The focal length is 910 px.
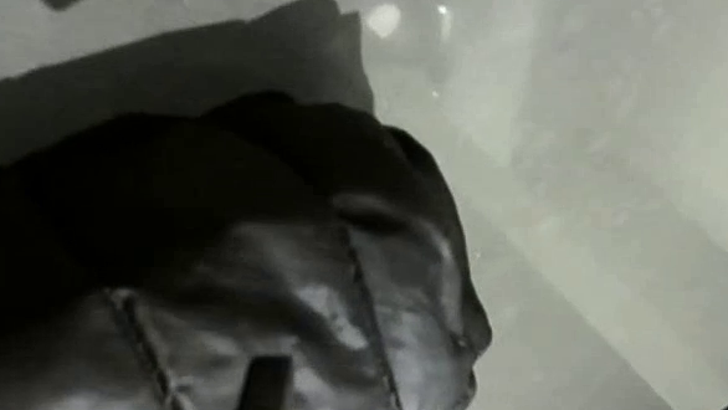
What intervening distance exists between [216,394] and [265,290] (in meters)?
0.024

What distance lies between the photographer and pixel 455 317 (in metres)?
0.221

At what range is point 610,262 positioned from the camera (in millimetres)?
510

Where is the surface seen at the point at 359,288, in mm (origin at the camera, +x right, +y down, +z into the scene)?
(-1, 19, 202)

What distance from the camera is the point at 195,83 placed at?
23.8cm

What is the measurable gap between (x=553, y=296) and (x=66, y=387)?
358 millimetres

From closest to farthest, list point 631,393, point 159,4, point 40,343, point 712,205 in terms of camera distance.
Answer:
point 40,343 → point 159,4 → point 712,205 → point 631,393

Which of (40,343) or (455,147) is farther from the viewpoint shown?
(455,147)

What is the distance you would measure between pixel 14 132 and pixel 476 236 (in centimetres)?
21.9

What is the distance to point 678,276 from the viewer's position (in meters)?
0.608

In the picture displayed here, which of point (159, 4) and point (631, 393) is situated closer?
point (159, 4)

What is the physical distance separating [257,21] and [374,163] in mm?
51

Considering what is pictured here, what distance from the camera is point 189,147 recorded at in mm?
212

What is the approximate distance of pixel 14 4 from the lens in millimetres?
193

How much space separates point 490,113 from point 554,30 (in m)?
0.036

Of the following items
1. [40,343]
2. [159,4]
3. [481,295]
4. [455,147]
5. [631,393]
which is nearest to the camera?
[40,343]

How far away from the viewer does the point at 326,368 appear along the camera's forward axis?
19.7cm

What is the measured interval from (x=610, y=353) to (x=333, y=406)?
47.9cm

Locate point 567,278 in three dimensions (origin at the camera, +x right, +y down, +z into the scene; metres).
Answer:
(0.110, 0.040, 0.489)

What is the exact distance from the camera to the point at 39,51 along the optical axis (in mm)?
204

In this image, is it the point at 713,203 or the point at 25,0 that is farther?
the point at 713,203

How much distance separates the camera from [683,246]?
573 millimetres

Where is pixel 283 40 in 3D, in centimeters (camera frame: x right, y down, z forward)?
(-2.1, -4.3, 24.6)
